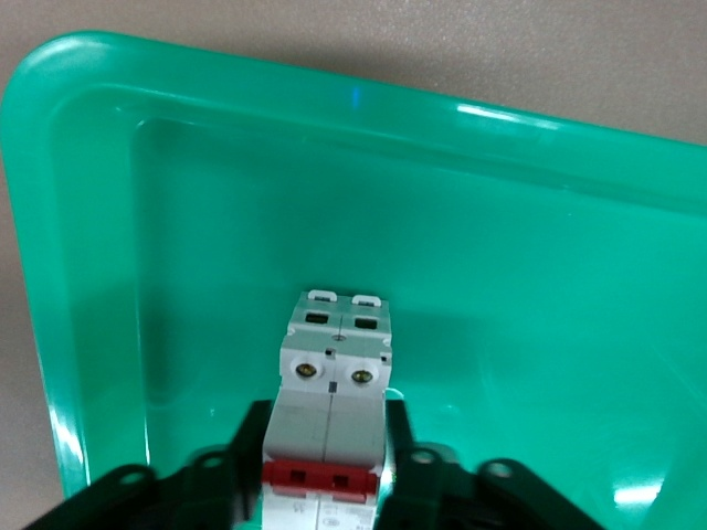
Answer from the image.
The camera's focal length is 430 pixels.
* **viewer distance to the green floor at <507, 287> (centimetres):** 17
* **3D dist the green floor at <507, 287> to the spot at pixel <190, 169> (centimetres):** 13
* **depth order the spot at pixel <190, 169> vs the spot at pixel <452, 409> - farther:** spot at pixel <452, 409>
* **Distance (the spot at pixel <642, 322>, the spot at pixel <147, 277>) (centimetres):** 20
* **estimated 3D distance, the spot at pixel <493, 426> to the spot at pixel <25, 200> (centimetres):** 21
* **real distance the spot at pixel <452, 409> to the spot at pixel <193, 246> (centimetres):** 14
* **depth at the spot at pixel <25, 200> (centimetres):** 13
